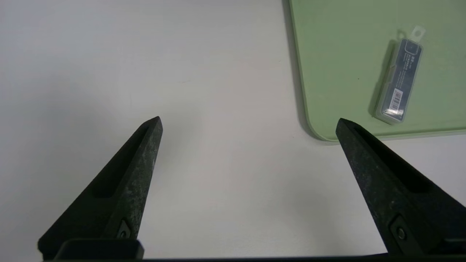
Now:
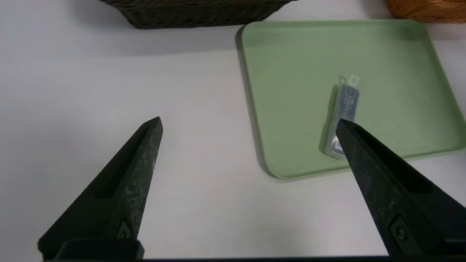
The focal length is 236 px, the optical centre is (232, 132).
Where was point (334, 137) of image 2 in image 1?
[387, 99]
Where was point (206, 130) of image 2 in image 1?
[243, 82]
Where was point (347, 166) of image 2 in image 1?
[401, 132]
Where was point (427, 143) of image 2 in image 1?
out of view
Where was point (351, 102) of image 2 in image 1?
[412, 59]
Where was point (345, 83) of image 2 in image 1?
[405, 37]
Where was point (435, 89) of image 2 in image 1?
out of view
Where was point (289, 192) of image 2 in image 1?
[332, 156]
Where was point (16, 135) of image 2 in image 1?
[42, 76]
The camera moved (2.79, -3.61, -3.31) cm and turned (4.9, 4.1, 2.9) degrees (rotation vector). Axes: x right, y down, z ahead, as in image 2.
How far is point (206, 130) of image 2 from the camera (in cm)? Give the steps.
Same point in image 1: (243, 82)
Lens distortion: small
With the camera's turn undone = (243, 82) rotated by (-4.9, -4.1, -2.9) degrees = (224, 103)
Shift in y = 103 − 130 = -27 px
Pixels from centre = 103 − 132 = -29 px
Depth = (focal length × move down − pixels from centre × move ahead) / shift = (236 × (-3.61) − (-29) × (-3.31)) / (-27) = (-851.96 − 95.99) / (-27) = -947.95 / (-27) = 35.1 cm
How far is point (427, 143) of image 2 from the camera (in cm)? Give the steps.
Same point in image 1: out of view, so can't triangulate
Estimated depth ≈ 40.1 cm
